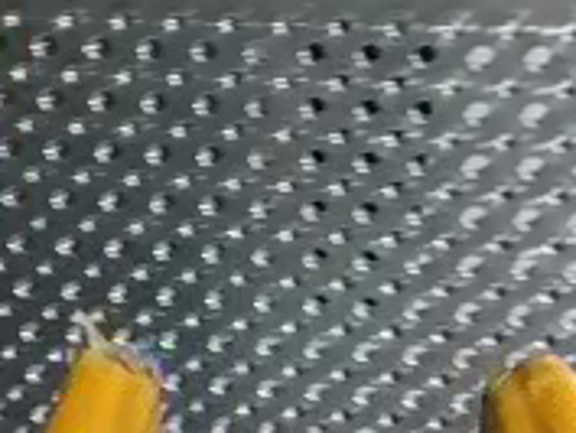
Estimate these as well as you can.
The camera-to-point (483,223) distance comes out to 36.6cm.
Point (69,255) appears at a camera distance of 39.7cm.
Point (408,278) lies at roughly 37.8cm from the camera.
